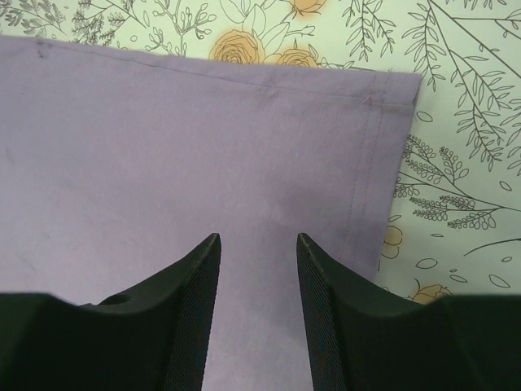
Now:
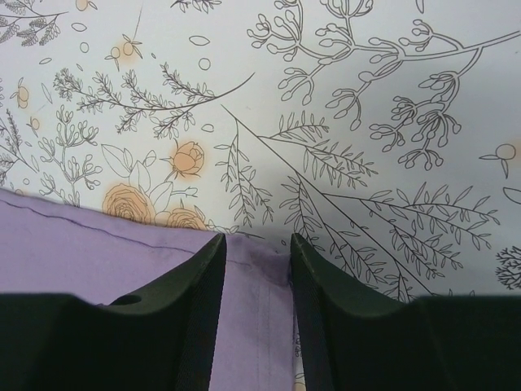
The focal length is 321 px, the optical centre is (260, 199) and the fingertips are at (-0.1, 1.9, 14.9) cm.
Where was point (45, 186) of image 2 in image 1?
[152, 41]
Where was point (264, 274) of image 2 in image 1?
[375, 107]
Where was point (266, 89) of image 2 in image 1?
out of view
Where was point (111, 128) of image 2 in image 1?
out of view
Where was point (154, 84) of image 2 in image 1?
out of view
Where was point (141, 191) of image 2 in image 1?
[253, 35]
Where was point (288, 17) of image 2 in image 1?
out of view
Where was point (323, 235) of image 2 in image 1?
[446, 62]
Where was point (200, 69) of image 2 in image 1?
out of view
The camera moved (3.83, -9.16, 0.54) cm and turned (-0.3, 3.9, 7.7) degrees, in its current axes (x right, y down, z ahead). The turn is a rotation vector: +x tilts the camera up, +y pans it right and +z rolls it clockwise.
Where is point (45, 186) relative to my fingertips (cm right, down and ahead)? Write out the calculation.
Same point in image 1: (152, 41)
Lens distortion: small
With the camera's turn undone = (152, 41) rotated by (0.3, -3.9, -7.7) degrees = (106, 52)
Shift in y = 52 − 186 = -134 px
Pixels from centre = 52 − 199 = -147 px
Depth = (focal length × move down − pixels from centre × move ahead) ÷ shift = (321 × (-9.16) − (-147) × 0.54) ÷ (-134) = (-2940.36 − (-79.38)) ÷ (-134) = -2860.98 ÷ (-134) = 21.4 cm
Right of the camera ≈ -14.6 cm
Down from the camera ≈ -0.8 cm
Offset = (right, down, depth) − fingertips = (-14.6, -0.8, 21.4) − (-0.1, 1.9, 14.9) = (-14.5, -2.7, 6.5) cm
Between the fingers? no
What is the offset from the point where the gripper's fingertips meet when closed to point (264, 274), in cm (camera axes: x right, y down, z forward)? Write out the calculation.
Same point in image 1: (375, 107)
Lens distortion: small
With the camera's turn undone = (375, 107) rotated by (0.3, -3.9, -7.7) degrees = (338, 94)
Shift in y = 94 − 274 = -180 px
Pixels from centre = 94 − 199 = -105 px
Depth = (focal length × move down − pixels from centre × move ahead) ÷ shift = (321 × (-9.16) − (-105) × 0.54) ÷ (-180) = (-2940.36 − (-56.7)) ÷ (-180) = -2883.66 ÷ (-180) = 16.0 cm
Right of the camera = (x − centre x) × depth ÷ focal length = (264 − 260) × 16.0 ÷ 321 = 0.2 cm
Down from the camera = (y − centre y) × depth ÷ focal length = (274 − 199) × 16.0 ÷ 321 = 3.7 cm
Offset = (right, down, depth) − fingertips = (0.2, 3.7, 16.0) − (-0.1, 1.9, 14.9) = (0.3, 1.8, 1.1) cm
Between the fingers? no
